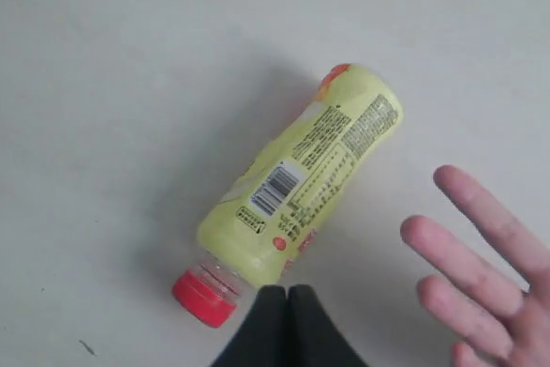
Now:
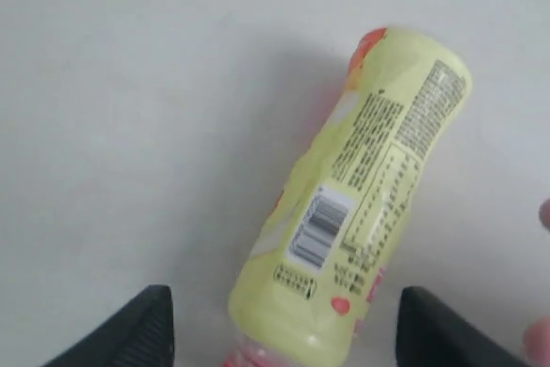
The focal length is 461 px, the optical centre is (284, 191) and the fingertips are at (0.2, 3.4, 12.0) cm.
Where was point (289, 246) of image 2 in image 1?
[252, 196]
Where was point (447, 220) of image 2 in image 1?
[369, 211]
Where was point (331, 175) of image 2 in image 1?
[291, 155]
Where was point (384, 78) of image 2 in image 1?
[341, 98]
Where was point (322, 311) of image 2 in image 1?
[266, 244]
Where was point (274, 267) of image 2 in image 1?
[237, 207]
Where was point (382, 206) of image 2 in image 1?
[323, 184]
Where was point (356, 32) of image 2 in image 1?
[330, 63]
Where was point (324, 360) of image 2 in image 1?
[261, 278]
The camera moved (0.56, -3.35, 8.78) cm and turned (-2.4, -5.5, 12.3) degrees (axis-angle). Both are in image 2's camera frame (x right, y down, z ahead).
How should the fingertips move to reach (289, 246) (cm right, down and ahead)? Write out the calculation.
In image 1: (252, 196)
Lens distortion: small
Without the rotation = (252, 196) rotated by (2.4, 5.5, -12.3) degrees = (296, 179)
Shift in y = 179 − 246 = -67 px
Pixels from centre = 179 − 191 = -12 px
Depth = (focal length × move down − pixels from centre × move ahead) ÷ shift = (461 × (-3.35) − (-12) × 8.78) ÷ (-67) = (-1544.35 − (-105.36)) ÷ (-67) = -1438.99 ÷ (-67) = 21.5 cm
Right of the camera = (x − centre x) × depth ÷ focal length = (289 − 284) × 21.5 ÷ 461 = 0.2 cm
Down from the camera = (y − centre y) × depth ÷ focal length = (246 − 191) × 21.5 ÷ 461 = 2.6 cm
Offset = (right, down, depth) − fingertips = (0.2, 2.6, 21.5) − (0.2, 3.4, 12.0) = (0.0, -0.8, 9.5) cm
Between the fingers? no
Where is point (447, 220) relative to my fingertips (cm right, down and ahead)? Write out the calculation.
In image 1: (369, 211)
Lens distortion: small
Without the rotation = (369, 211) rotated by (2.4, 5.5, -12.3) degrees = (416, 168)
Shift in y = 168 − 220 = -52 px
Pixels from centre = 168 − 191 = -23 px
Depth = (focal length × move down − pixels from centre × move ahead) ÷ shift = (461 × (-3.35) − (-23) × 8.78) ÷ (-52) = (-1544.35 − (-201.94)) ÷ (-52) = -1342.41 ÷ (-52) = 25.8 cm
Right of the camera = (x − centre x) × depth ÷ focal length = (447 − 284) × 25.8 ÷ 461 = 9.1 cm
Down from the camera = (y − centre y) × depth ÷ focal length = (220 − 191) × 25.8 ÷ 461 = 1.6 cm
Offset = (right, down, depth) − fingertips = (9.1, 1.6, 25.8) − (0.2, 3.4, 12.0) = (8.9, -1.8, 13.8) cm
Between the fingers? no
